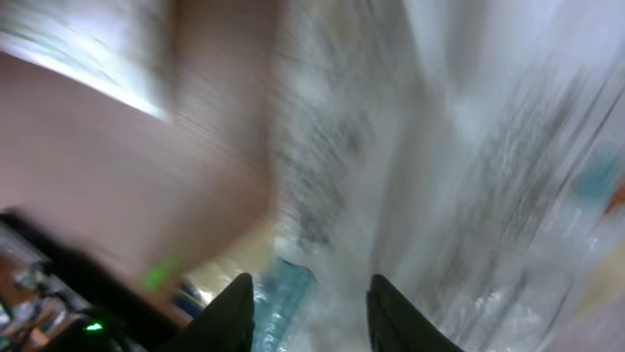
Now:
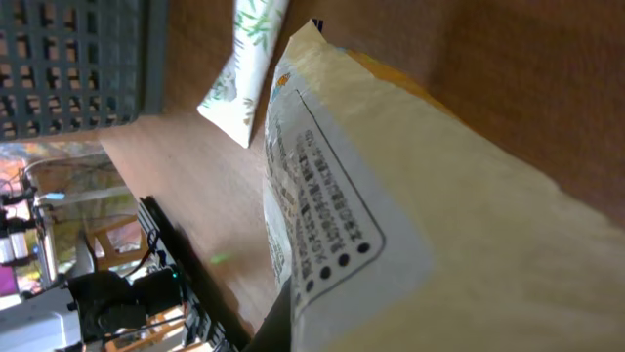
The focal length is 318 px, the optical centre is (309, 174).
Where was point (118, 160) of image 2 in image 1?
out of view
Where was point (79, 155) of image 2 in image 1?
out of view
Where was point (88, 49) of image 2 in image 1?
out of view
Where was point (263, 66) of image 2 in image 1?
out of view
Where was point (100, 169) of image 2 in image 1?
out of view
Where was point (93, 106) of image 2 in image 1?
out of view
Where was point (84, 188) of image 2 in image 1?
out of view
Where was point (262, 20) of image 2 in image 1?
out of view
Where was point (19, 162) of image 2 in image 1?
out of view
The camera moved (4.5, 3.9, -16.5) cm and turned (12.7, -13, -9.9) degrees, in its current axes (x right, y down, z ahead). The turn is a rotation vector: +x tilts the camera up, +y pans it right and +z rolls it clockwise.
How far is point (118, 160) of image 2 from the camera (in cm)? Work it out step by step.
Same point in image 1: out of view, so can't triangulate
Depth by eye ≈ 74.5 cm
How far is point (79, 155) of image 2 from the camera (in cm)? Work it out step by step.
Same point in image 1: out of view, so can't triangulate
Depth by eye ≈ 211.1 cm
